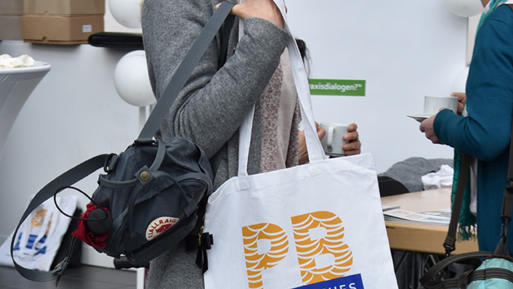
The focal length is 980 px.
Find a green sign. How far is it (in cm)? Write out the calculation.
Location: (336, 87)
Edges: (310, 86), (364, 88)
Apparent size = √((364 - 310)² + (88 - 86)²) = 54 px
Real size ≈ 25.4 cm
Distance from the camera = focal length × real size / apparent size = 980 × 25.4 / 54 = 461.0 cm
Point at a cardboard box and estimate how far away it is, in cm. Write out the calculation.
Location: (60, 28)
Edges: (22, 29), (102, 27)
Apparent size = √((102 - 22)² + (29 - 27)²) = 80 px
Real size ≈ 37.0 cm
Distance from the camera = focal length × real size / apparent size = 980 × 37.0 / 80 = 453.2 cm
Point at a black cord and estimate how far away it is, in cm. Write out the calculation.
Location: (88, 197)
Edges: (53, 194), (108, 217)
Apparent size = √((108 - 53)² + (217 - 194)²) = 60 px
Real size ≈ 11.1 cm
Distance from the camera = focal length × real size / apparent size = 980 × 11.1 / 60 = 181.3 cm
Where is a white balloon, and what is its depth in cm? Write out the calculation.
Location: (134, 79)
Edges: (128, 52), (140, 106)
Apparent size = √((140 - 128)² + (106 - 52)²) = 55 px
Real size ≈ 20.7 cm
Distance from the camera = focal length × real size / apparent size = 980 × 20.7 / 55 = 368.8 cm
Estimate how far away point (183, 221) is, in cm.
191.5
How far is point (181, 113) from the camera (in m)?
1.98
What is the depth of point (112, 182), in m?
1.85
